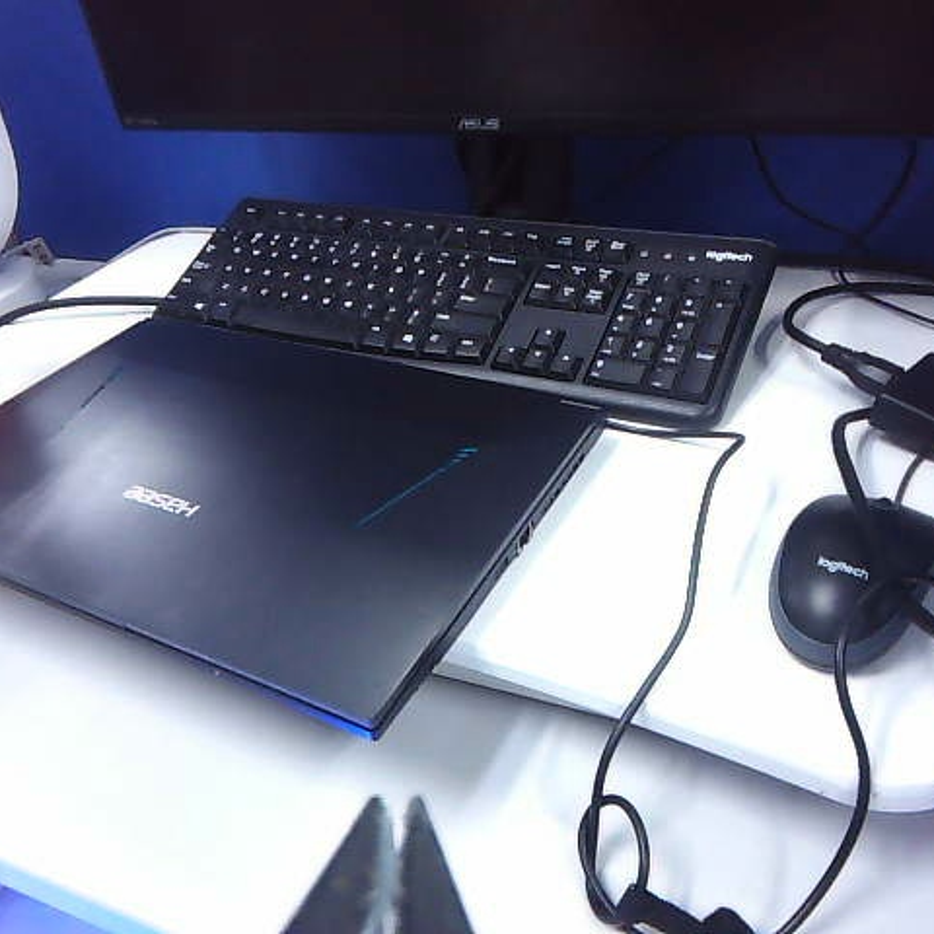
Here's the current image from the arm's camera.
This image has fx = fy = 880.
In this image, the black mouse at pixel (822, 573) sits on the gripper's right.
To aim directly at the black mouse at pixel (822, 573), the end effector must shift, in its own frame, down.
